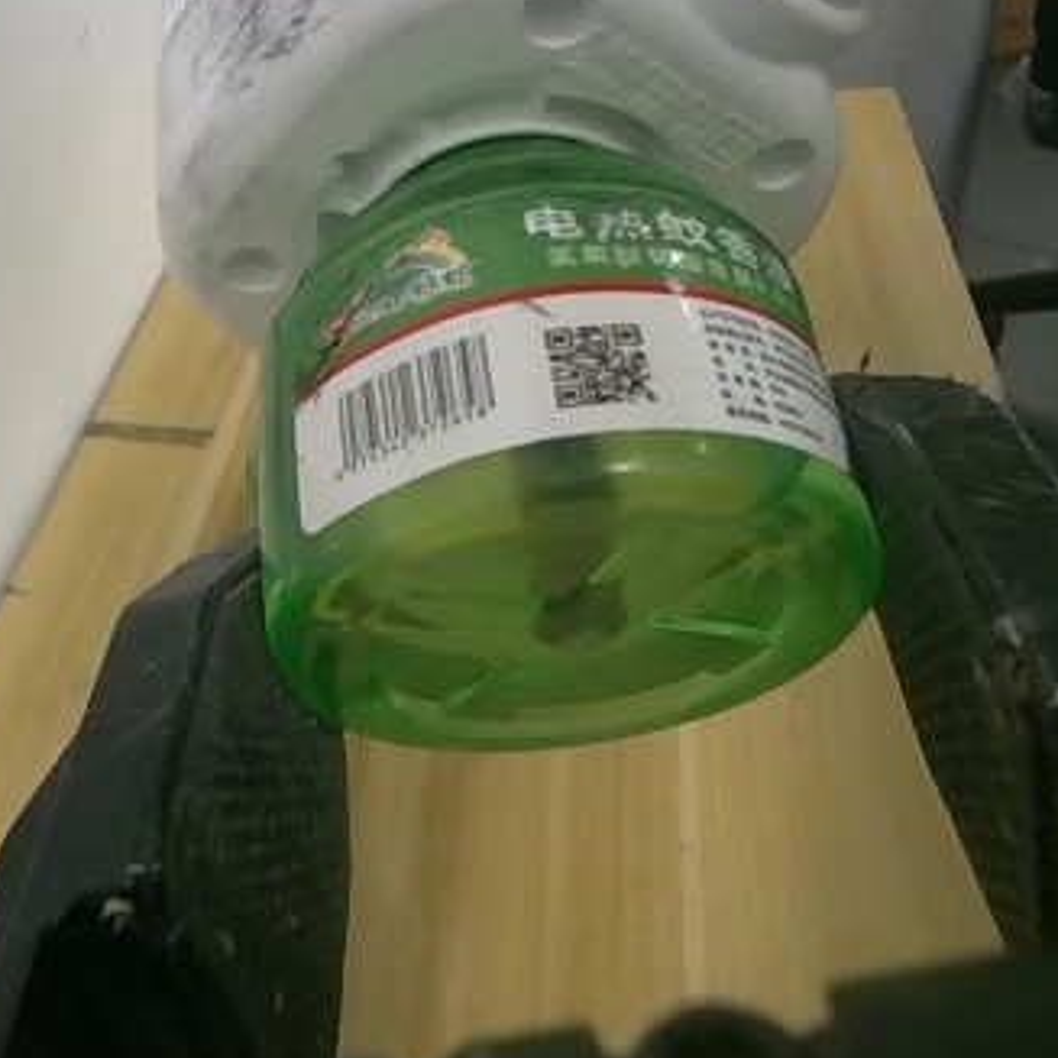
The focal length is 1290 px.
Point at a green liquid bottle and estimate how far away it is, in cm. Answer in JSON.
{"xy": [596, 357], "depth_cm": 7.5}
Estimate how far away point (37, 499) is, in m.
0.406
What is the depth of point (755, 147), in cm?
10.5
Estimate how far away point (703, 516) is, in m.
0.074
